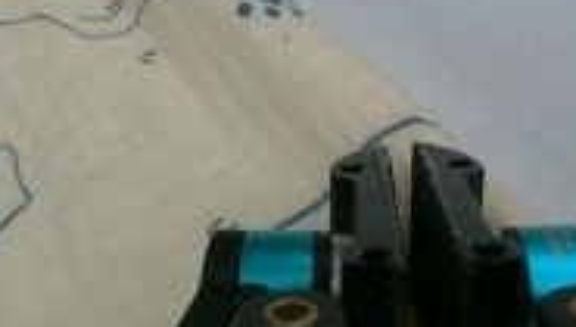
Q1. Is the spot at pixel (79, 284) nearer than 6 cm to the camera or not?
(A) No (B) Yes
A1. (A)

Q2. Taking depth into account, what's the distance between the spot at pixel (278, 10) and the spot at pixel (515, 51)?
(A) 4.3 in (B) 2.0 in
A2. (B)

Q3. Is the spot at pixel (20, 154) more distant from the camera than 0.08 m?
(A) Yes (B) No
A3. (A)

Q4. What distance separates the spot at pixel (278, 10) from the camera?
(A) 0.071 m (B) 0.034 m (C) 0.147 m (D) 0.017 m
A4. (C)

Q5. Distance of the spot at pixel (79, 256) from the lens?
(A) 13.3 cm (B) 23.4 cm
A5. (A)

